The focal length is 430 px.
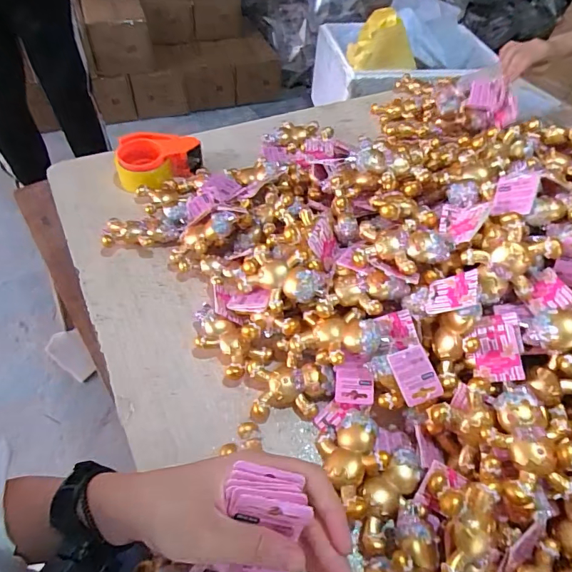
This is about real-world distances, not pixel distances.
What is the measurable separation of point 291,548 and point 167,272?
491 millimetres

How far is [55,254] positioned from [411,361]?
1007mm

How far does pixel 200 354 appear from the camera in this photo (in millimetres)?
577

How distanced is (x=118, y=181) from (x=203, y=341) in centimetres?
42.7

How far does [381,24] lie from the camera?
1170mm

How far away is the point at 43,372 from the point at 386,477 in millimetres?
1276

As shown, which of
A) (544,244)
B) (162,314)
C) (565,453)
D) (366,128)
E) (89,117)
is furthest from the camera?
(89,117)

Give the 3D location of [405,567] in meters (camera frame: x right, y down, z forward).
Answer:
(0.105, 0.247, 0.377)

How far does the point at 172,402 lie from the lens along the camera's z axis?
52.8cm

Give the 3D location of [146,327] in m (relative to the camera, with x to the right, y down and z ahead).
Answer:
(-0.197, 0.058, 0.608)

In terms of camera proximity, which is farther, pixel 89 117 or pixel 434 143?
pixel 89 117

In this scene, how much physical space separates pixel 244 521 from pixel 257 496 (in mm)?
23

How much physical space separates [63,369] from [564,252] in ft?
4.55

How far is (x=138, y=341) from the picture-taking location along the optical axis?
590 millimetres

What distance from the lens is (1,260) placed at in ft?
5.38

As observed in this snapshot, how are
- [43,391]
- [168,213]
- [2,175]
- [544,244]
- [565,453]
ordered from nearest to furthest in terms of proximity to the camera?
[565,453] < [544,244] < [168,213] < [43,391] < [2,175]

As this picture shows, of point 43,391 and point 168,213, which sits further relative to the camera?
point 43,391

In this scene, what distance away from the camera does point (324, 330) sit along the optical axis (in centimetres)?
51.7

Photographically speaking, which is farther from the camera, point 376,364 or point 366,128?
point 366,128

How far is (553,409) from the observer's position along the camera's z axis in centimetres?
45.7

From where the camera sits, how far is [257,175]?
0.77 metres

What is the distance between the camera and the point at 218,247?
2.179ft

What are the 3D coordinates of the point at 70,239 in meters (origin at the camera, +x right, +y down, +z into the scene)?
(-0.352, -0.076, 0.704)
